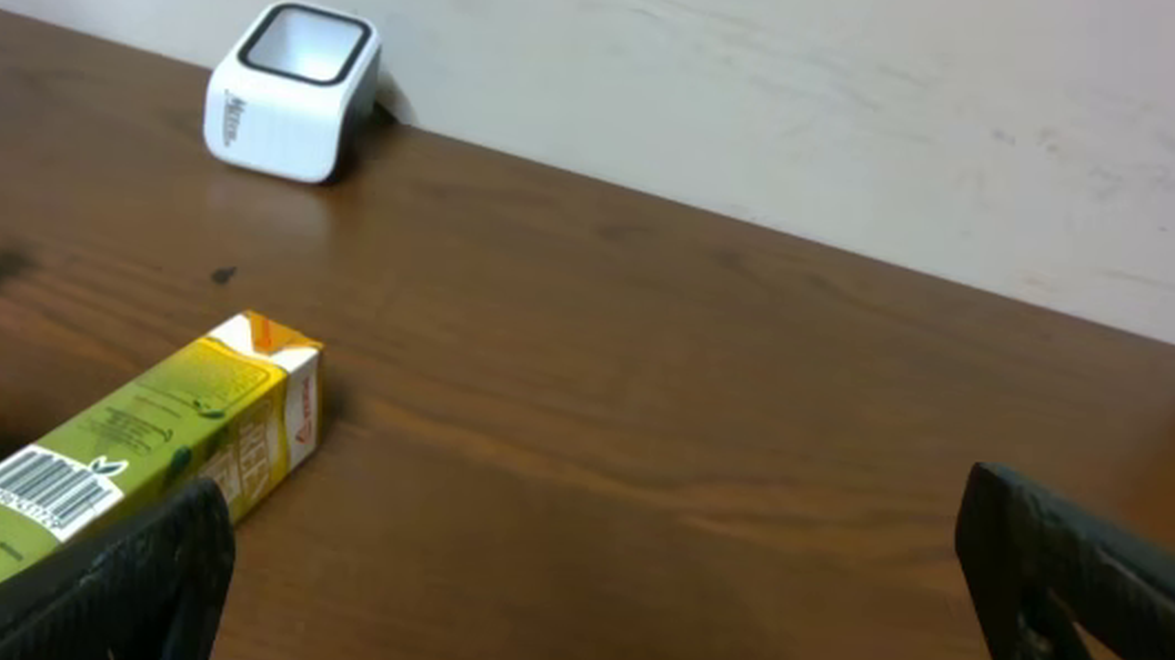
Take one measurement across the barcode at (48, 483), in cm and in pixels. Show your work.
Physical span ≈ 1.8 cm
Edges: (31, 515), (63, 457)
Span in pixels = sqrt((63 - 31)^2 + (515 - 457)^2) = 66 px
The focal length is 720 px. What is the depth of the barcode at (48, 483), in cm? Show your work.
Distance from the camera = focal length * physical span / span in pixels = 720 * 1.8 / 66 = 19.6 cm
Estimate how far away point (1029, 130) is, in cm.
57.0
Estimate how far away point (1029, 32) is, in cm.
53.7
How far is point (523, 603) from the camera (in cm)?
26.7
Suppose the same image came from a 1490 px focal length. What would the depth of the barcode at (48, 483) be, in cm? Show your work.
Distance from the camera = focal length * physical span / span in pixels = 1490 * 1.8 / 66 = 40.6 cm
